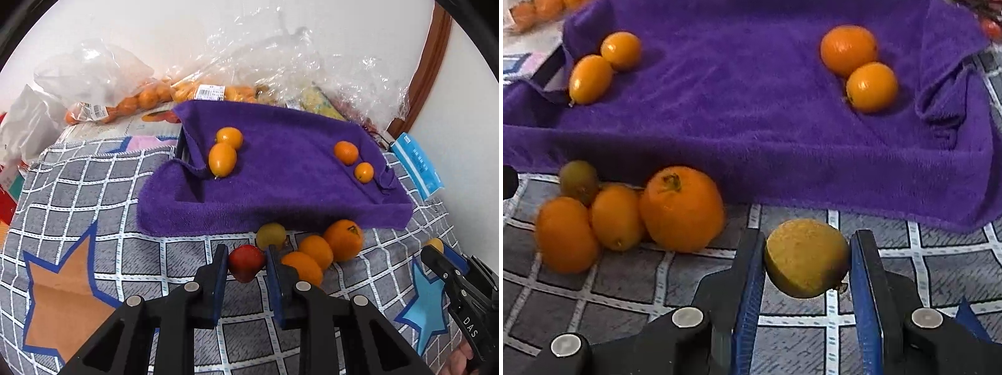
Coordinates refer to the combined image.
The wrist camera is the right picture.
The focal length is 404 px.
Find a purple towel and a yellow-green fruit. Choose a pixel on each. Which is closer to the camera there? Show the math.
Purple towel: pixel (748, 99), depth ≈ 27.8 cm
Yellow-green fruit: pixel (807, 258), depth ≈ 10.8 cm
Compare the depths: 10.8 < 27.8
Closer to the camera: yellow-green fruit
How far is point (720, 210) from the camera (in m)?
0.196
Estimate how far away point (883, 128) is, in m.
0.252
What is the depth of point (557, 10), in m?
0.418
